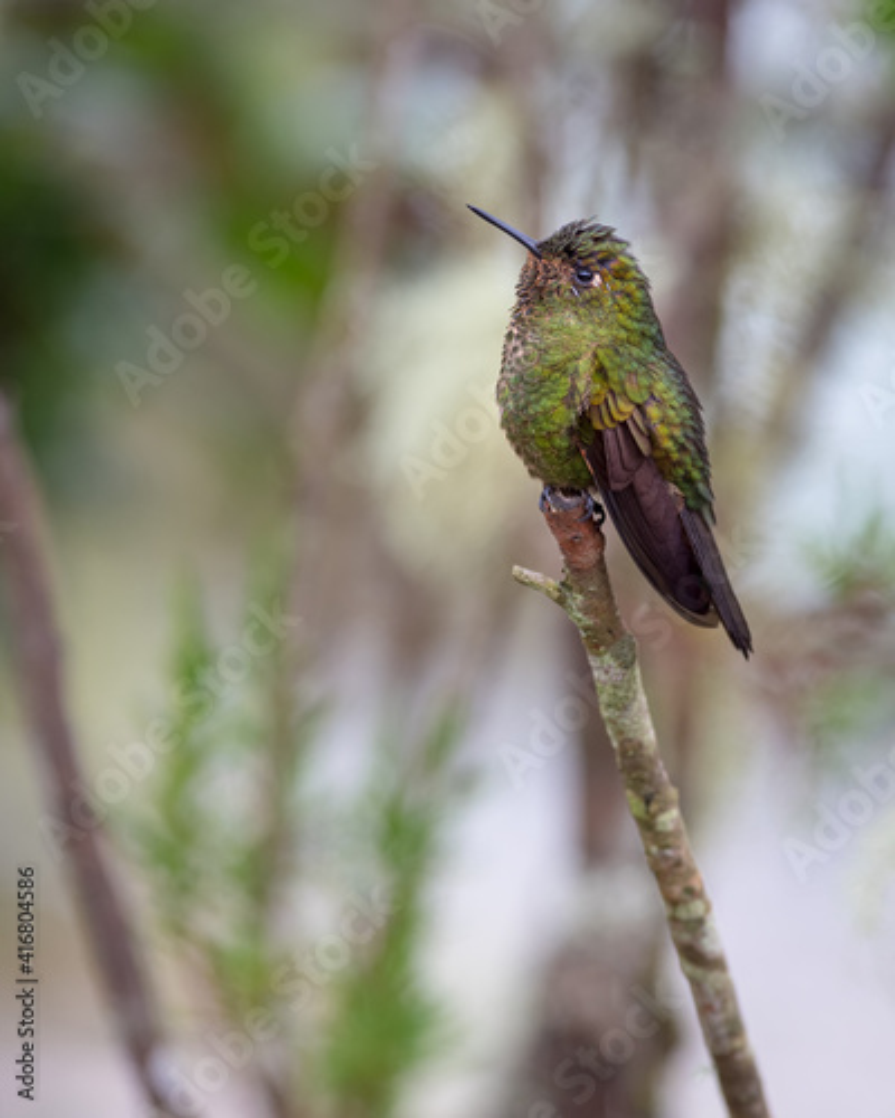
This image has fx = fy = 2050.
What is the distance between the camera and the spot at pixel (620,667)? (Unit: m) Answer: ~0.350m
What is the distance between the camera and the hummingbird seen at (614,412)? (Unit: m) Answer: ~0.363m
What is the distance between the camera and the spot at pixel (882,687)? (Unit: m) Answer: ~0.533m
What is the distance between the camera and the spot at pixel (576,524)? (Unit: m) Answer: ~0.353m
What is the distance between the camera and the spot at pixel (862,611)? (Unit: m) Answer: ~0.505m
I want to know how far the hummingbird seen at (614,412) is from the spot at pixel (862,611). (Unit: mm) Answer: ~165mm
